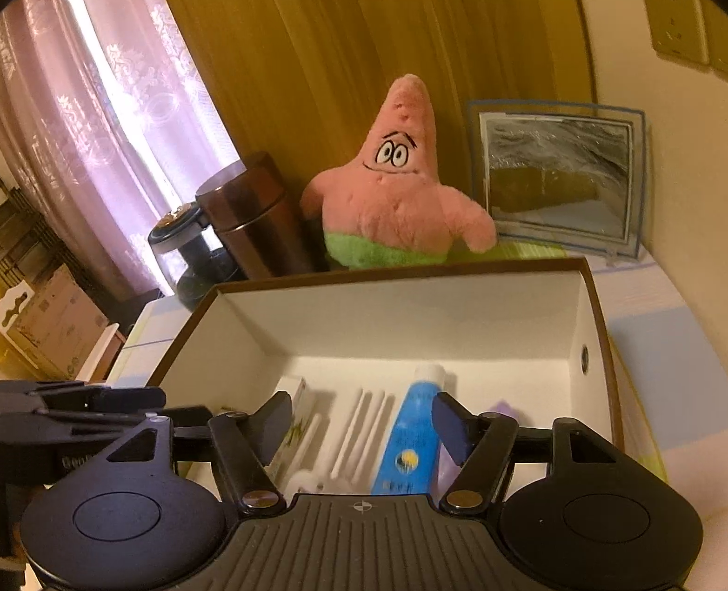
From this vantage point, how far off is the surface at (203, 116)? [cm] 113.5
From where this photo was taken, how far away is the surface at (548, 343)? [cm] 26.5
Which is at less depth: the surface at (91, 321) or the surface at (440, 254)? surface at (440, 254)
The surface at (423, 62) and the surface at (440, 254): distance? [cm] 24.0
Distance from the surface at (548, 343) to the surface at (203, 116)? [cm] 139.2
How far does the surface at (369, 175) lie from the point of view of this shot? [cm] 35.9
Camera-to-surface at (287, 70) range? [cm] 35.9
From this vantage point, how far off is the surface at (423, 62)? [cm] 34.8
